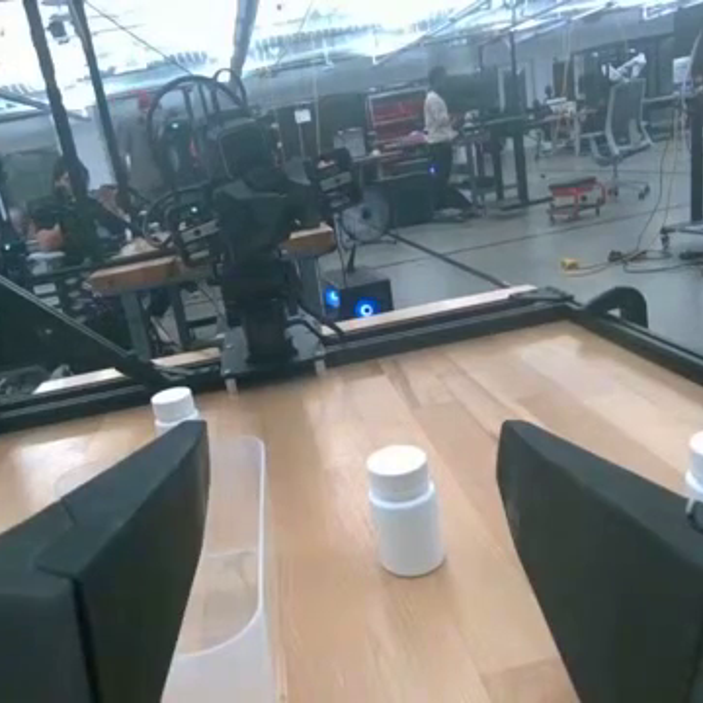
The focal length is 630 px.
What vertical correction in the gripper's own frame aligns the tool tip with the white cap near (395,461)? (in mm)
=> down 143
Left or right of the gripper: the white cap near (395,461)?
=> right
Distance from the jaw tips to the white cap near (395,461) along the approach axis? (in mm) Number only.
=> 235
